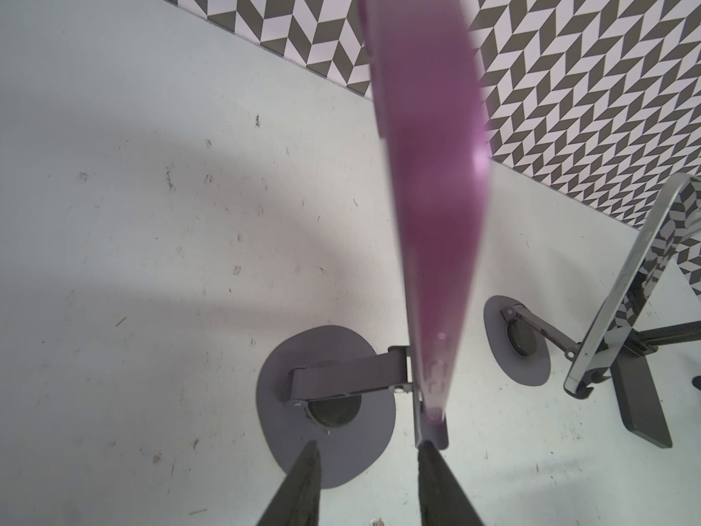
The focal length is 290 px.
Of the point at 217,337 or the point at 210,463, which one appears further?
the point at 217,337

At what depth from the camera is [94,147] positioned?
0.636 feet

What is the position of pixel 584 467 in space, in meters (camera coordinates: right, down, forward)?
(0.203, 0.166, 0.239)

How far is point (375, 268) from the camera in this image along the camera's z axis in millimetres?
246

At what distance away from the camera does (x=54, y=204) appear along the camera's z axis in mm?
167

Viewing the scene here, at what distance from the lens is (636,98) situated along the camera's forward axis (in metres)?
0.410

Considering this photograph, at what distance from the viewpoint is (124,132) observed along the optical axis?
0.208m

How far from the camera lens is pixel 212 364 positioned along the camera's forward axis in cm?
16.0

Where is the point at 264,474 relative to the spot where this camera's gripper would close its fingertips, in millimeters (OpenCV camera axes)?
(-47, 45, 53)

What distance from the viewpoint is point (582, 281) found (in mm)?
401

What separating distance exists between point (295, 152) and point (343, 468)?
0.235 m

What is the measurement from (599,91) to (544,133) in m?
0.071

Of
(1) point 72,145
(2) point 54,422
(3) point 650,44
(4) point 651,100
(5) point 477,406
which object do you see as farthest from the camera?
(4) point 651,100

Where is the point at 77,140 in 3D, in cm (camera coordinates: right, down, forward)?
(-16.8, -7.0, 19.1)

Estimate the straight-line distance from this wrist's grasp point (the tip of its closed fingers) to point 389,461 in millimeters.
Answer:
103

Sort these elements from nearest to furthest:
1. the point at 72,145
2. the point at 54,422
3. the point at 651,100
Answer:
the point at 54,422 → the point at 72,145 → the point at 651,100

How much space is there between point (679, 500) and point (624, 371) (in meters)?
0.123

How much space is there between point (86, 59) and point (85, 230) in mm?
138

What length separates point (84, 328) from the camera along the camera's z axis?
5.71 inches

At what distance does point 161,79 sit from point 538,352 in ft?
1.312

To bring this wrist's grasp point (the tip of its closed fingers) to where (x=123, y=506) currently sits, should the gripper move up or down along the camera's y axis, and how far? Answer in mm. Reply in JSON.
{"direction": "down", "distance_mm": 40}

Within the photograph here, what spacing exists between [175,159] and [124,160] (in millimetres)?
29

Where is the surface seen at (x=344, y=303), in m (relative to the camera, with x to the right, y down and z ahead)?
(-0.003, 0.029, 0.216)

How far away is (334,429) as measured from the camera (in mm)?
169

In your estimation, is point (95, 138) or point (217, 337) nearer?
point (217, 337)

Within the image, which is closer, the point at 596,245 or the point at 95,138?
the point at 95,138

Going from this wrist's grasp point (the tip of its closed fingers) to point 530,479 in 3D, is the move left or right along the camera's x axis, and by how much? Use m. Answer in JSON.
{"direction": "right", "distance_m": 0.133}
